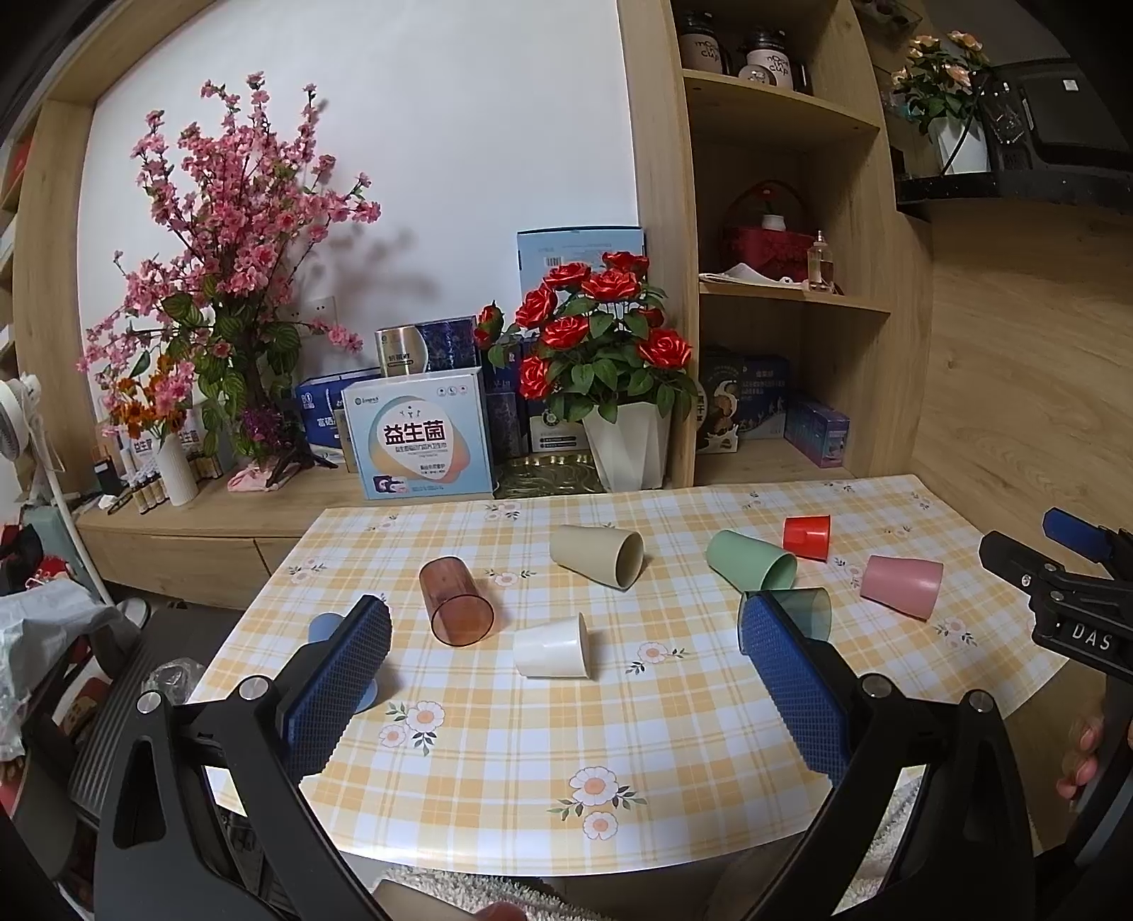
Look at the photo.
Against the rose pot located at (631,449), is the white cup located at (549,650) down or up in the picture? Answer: Down
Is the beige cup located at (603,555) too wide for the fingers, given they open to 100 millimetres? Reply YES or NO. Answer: NO
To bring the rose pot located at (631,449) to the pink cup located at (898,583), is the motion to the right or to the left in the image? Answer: Right
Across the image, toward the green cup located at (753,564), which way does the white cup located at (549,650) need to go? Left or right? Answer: Right
